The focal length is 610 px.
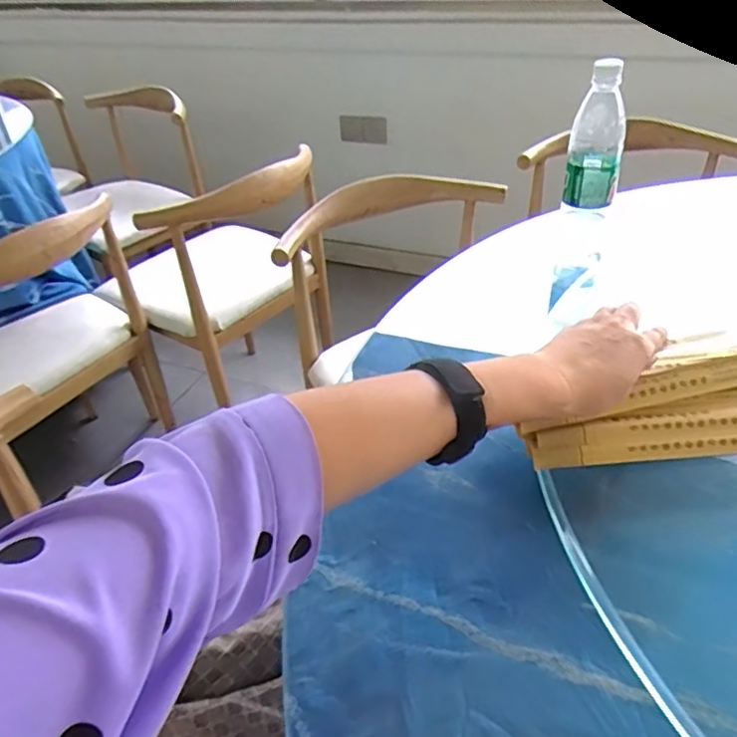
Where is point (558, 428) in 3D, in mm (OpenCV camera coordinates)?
(148, 47, 478)

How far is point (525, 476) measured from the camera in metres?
0.520

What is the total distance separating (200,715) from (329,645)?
0.241 meters

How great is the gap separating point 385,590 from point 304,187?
1.134m

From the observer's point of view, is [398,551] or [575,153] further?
[575,153]

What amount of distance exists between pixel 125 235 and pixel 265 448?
1494 mm

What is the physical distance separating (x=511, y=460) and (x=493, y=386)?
18.0 centimetres

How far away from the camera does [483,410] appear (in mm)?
374

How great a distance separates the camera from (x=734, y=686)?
0.371 metres

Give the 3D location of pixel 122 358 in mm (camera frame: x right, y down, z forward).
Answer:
(-530, -22, 1316)

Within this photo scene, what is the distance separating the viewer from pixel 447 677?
387 mm

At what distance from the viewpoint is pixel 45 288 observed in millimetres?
1372

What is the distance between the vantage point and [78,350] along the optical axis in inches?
51.30

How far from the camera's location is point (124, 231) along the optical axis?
159.7 cm

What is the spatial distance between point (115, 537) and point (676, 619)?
0.361 metres

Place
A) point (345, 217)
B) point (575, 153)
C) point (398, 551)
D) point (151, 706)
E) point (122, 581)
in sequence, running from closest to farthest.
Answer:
point (122, 581), point (151, 706), point (398, 551), point (575, 153), point (345, 217)

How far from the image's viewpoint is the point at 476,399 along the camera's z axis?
0.367 meters

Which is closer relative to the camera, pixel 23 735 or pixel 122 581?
pixel 23 735

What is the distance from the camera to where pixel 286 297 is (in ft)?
4.658

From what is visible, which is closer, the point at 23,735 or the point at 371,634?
the point at 23,735

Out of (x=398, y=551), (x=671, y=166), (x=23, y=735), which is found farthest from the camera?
(x=671, y=166)

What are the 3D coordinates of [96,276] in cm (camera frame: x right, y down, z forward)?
(-72.7, -24.6, 163.2)
